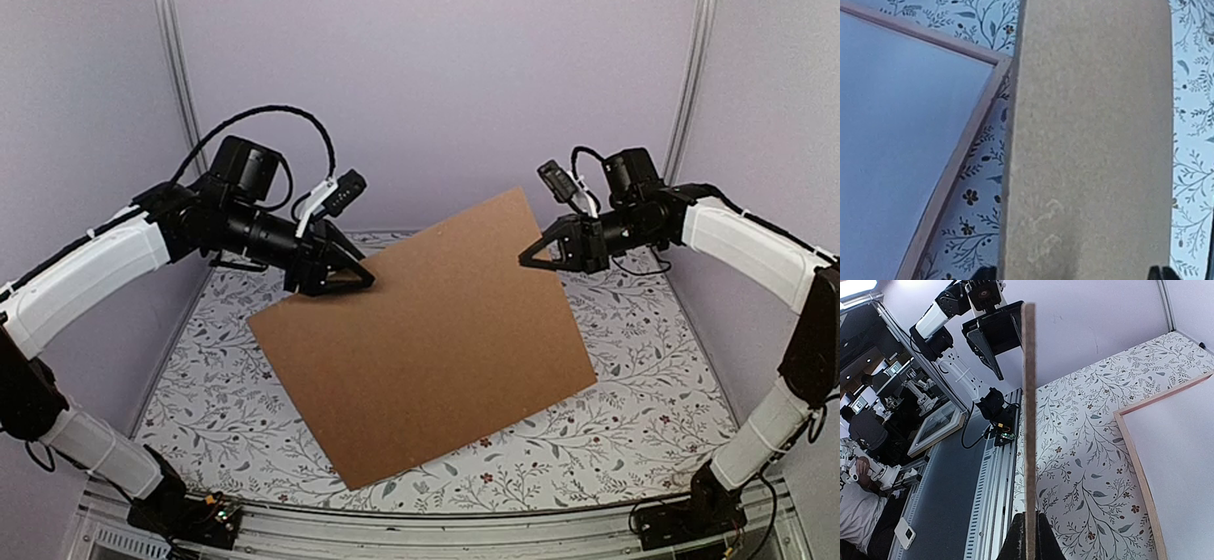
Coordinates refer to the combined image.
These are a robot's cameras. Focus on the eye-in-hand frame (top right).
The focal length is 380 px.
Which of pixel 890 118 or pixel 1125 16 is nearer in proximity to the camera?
pixel 1125 16

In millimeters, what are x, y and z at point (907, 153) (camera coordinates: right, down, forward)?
(-135, 17, 419)

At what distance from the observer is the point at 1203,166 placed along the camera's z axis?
444mm

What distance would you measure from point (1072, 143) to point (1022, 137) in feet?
0.098

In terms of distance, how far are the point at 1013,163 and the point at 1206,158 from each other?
434mm

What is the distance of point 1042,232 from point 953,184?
30.9 centimetres

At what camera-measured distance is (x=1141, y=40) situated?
0.685 ft

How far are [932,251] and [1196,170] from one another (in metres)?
0.323

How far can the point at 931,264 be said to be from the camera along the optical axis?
1.210ft

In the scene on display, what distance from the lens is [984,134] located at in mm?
440

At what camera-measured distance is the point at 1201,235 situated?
40.1cm

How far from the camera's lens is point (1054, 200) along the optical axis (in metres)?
0.102

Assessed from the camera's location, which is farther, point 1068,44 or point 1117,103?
point 1117,103

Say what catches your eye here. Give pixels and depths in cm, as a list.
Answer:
- board [1088, 108]: 12.7 cm

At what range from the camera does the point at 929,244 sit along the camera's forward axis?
0.377 m

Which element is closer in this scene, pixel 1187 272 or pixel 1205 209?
pixel 1187 272

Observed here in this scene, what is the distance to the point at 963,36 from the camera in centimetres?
50.2

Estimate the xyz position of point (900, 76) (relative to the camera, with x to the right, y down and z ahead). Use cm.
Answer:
(-16.1, -7.7, 46.2)
